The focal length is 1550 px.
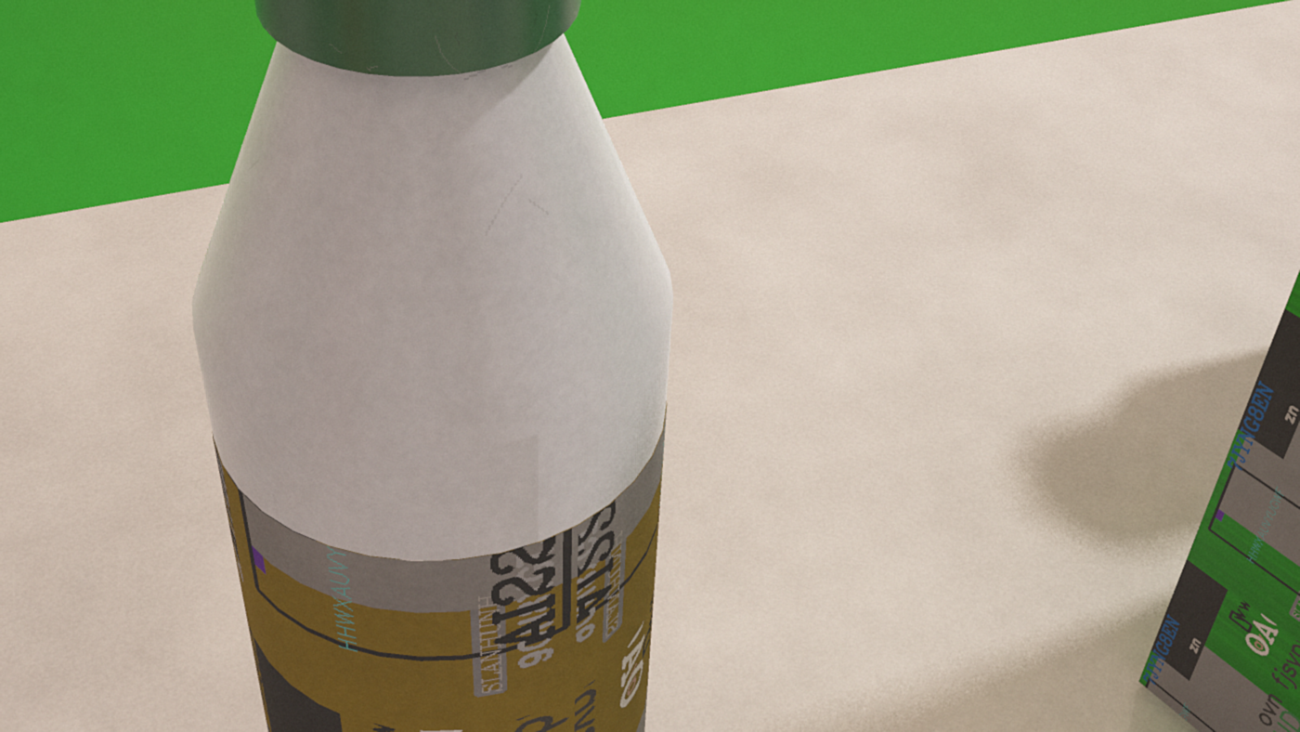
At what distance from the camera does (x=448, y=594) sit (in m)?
0.160

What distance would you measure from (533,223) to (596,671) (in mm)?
61

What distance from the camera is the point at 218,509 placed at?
0.943 feet

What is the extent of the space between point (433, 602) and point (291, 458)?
0.072 ft

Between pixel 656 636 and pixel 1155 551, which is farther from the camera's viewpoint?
pixel 1155 551

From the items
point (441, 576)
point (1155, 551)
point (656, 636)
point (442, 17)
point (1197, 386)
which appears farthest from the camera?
point (1197, 386)

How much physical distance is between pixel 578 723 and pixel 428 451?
0.052 metres

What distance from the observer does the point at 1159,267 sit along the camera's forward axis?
1.179ft

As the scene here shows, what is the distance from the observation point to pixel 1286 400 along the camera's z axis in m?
0.218

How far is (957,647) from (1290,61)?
0.823 feet

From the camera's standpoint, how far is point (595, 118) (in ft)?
0.500

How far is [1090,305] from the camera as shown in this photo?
34.7 cm

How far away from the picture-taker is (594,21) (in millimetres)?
1704

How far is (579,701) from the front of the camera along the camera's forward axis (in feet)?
0.595

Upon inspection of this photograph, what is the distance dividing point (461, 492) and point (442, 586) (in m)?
0.013

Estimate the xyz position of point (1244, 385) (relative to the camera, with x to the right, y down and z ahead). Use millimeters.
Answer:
(126, 4, 328)

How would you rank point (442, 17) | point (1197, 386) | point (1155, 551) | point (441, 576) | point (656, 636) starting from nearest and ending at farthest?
point (442, 17) → point (441, 576) → point (656, 636) → point (1155, 551) → point (1197, 386)

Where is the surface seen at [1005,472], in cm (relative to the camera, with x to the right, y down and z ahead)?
(7.0, 2.1, 30.4)

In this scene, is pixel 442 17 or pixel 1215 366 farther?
pixel 1215 366

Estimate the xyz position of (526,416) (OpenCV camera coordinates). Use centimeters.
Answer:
(-1.2, 0.5, 14.9)

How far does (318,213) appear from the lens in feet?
0.464

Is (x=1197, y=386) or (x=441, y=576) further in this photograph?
(x=1197, y=386)

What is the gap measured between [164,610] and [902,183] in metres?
0.204
